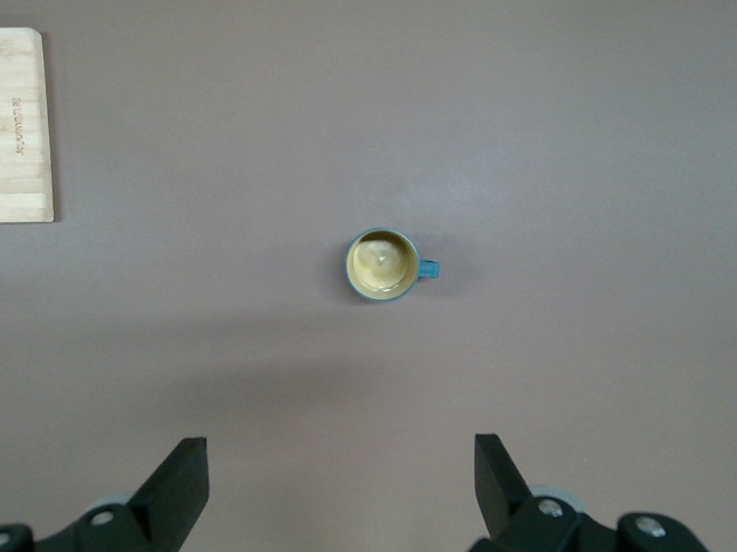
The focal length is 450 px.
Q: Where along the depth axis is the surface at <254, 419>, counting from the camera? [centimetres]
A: Approx. 60.3 centimetres.
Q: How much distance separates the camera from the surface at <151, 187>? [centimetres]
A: Approx. 58.5 centimetres.
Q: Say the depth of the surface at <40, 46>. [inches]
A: Approx. 22.4 inches.
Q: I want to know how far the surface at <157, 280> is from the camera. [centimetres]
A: Approx. 59.2 centimetres.
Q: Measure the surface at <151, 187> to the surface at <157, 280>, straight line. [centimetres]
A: Approx. 12.0 centimetres.
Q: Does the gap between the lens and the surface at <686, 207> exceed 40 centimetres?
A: Yes.
